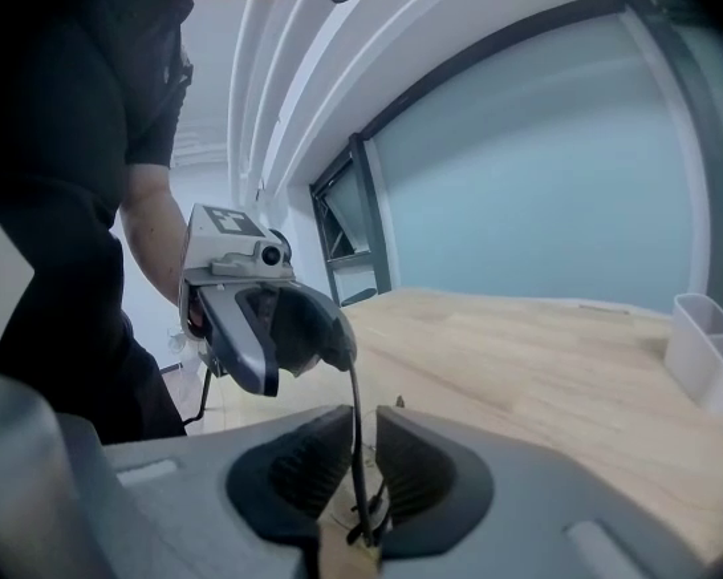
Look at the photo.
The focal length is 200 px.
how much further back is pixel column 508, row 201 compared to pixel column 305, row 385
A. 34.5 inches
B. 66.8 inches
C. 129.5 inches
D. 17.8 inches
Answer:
D. 17.8 inches
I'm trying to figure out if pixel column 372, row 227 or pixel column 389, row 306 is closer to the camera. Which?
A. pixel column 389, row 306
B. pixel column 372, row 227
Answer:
A. pixel column 389, row 306
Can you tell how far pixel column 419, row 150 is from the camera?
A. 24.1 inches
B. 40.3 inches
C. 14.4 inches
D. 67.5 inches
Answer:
B. 40.3 inches
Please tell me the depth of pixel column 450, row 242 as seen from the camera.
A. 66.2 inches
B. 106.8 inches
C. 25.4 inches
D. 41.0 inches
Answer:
D. 41.0 inches
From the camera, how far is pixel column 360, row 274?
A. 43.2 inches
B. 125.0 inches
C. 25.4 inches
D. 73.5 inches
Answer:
D. 73.5 inches
